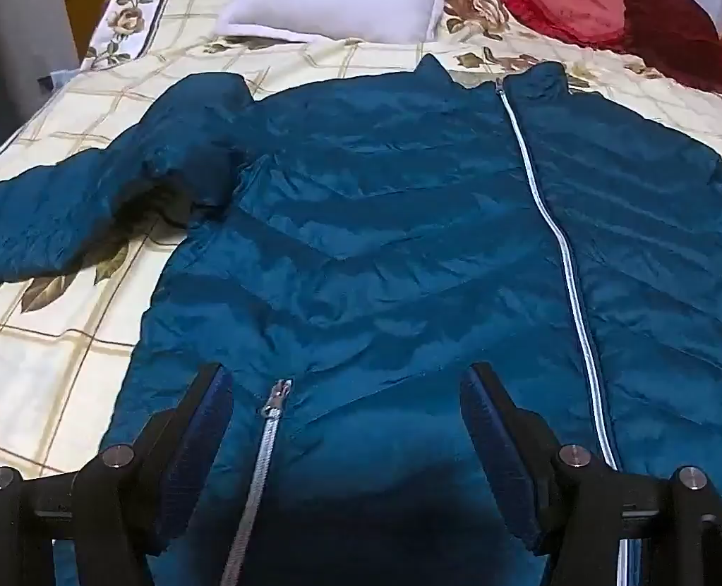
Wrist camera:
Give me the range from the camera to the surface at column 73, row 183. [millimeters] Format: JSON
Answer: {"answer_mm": 328}
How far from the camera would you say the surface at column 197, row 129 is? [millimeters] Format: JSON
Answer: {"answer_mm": 277}
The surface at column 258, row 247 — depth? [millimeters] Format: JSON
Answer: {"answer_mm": 268}
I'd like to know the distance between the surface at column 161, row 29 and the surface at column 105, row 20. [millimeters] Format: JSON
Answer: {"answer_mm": 130}
